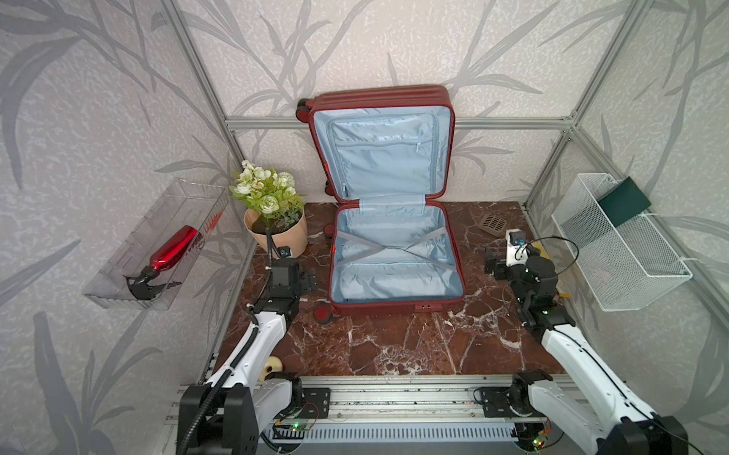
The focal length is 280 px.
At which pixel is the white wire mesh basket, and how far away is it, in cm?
(621, 254), 64.6 cm
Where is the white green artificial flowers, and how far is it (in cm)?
(284, 204), 98.0 cm
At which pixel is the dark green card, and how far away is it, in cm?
(622, 203), 74.4 cm
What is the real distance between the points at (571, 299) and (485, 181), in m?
0.552
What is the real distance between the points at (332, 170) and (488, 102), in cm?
57.3
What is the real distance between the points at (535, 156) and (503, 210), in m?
0.249
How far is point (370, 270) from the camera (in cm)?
103.4
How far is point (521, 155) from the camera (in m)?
1.094
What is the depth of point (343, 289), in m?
0.957
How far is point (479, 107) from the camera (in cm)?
94.7
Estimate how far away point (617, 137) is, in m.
0.813
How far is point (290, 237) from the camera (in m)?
0.912
